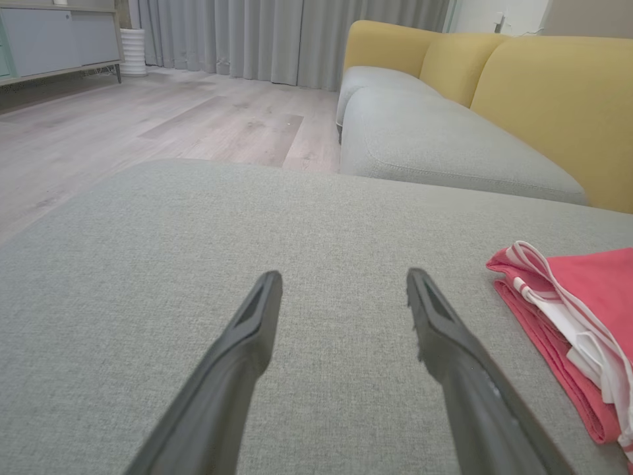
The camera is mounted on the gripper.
Work out how far the garment near (x=632, y=343) is from the camera's viewpoint. Around 194 mm.
is the spot at pixel (x=607, y=305) behind the spot at pixel (x=132, y=79) depth-wise
Return a boolean. False
Depth-wise, which is further back, the spot at pixel (x=333, y=192) or the spot at pixel (x=101, y=169)? The spot at pixel (x=101, y=169).
What's the z-distance of the spot at pixel (x=560, y=98) from the camera? Around 920 mm.
Tell me the distance between the camera and the spot at pixel (x=113, y=53). Around 2556 mm.
What's the distance to the spot at pixel (x=392, y=83) from the camera position? Around 1839 mm.
